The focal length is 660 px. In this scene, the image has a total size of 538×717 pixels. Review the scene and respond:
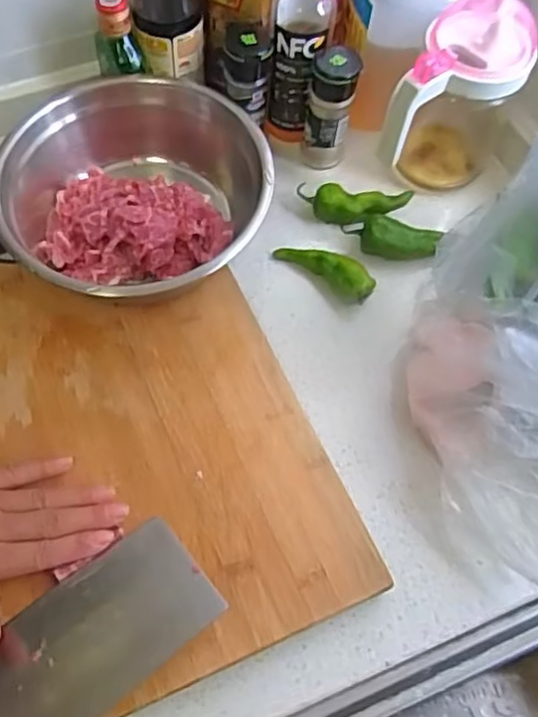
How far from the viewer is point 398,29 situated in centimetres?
54.7

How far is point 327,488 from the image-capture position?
0.462 meters

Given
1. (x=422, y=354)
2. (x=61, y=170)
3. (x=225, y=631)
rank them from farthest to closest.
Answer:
(x=61, y=170)
(x=422, y=354)
(x=225, y=631)

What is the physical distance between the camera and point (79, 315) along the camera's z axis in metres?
0.517

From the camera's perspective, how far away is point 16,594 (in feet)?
1.376

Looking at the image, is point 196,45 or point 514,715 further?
point 514,715

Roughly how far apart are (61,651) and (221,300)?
0.897ft

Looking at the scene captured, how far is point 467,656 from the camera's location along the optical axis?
46.7 cm

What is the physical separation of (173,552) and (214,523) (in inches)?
1.55

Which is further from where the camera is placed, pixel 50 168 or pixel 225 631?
pixel 50 168

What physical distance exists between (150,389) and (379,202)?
258 mm

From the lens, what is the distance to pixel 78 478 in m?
0.456

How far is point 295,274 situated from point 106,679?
0.337 m

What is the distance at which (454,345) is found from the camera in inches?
19.33

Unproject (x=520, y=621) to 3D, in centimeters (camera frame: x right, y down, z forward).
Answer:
(17.1, 18.0, 47.3)

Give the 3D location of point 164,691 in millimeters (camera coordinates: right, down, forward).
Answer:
(-66, 204, 404)

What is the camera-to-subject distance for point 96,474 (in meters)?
0.459

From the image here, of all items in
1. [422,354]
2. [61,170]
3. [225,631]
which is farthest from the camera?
[61,170]

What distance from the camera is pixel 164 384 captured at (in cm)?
49.1

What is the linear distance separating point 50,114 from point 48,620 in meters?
0.380

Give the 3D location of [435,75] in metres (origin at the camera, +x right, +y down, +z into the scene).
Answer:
(0.121, -0.211, 0.492)

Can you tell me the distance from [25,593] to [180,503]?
0.116 m

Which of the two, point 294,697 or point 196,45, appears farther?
point 196,45
